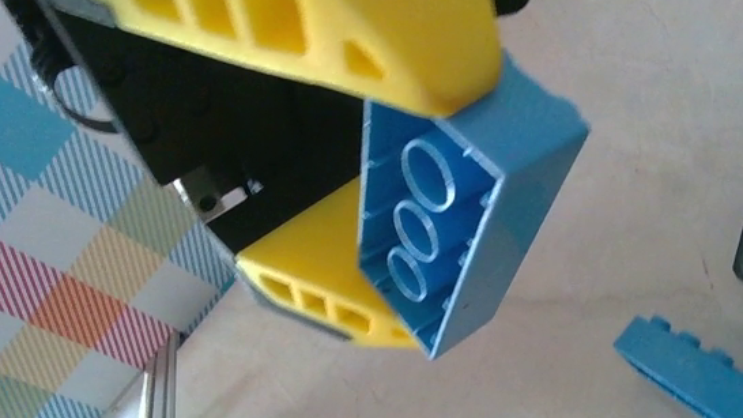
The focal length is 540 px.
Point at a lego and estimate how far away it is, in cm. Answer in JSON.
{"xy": [736, 400], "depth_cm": 19.9}
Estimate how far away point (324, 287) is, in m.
0.134
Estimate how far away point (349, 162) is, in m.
0.163
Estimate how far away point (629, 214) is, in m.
0.323
